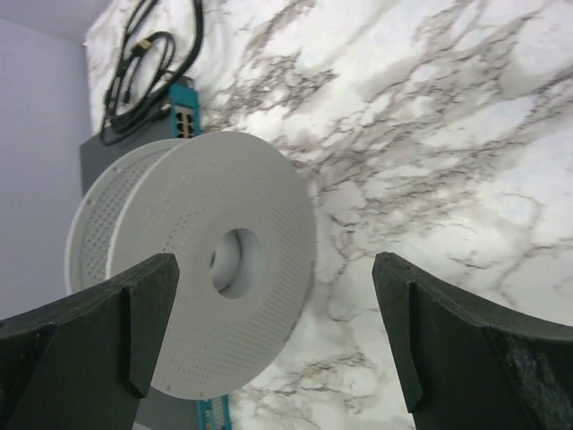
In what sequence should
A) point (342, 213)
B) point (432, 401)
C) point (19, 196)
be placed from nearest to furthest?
point (432, 401), point (342, 213), point (19, 196)

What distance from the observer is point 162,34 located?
1.656 feet

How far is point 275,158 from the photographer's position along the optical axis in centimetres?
29.0

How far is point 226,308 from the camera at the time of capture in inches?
10.32

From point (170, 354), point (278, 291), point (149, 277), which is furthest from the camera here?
point (278, 291)

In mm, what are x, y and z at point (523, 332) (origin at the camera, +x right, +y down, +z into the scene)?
(43, 21, 64)

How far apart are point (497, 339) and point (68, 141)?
0.815 m

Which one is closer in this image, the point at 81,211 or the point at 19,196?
the point at 81,211

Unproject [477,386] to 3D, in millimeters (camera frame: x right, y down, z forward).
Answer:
(38, 34, 71)

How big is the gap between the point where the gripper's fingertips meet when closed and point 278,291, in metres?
0.165

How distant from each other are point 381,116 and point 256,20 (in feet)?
0.674

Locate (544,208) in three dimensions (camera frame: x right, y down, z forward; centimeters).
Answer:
(17.0, -0.6, 23.1)

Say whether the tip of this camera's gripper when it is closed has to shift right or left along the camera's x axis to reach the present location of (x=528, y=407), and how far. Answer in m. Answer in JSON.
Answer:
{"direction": "right", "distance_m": 0.047}

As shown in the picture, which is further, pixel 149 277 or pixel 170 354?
pixel 170 354

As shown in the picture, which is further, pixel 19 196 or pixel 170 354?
pixel 19 196

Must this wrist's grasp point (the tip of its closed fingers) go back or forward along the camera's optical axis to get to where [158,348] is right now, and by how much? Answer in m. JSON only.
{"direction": "back", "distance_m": 0.022}

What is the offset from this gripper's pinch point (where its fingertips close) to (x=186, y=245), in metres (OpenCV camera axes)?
(-0.061, -0.001, 0.081)

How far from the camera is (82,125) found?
0.724 meters

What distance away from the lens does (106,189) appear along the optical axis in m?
0.250

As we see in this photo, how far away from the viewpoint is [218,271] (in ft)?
0.912

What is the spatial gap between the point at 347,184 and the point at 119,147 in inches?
14.38

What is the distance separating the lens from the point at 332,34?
335 mm

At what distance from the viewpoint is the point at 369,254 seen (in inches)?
12.29

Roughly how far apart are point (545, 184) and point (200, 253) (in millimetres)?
235

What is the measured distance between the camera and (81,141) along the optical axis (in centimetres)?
71.8

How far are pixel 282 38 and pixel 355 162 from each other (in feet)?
0.546
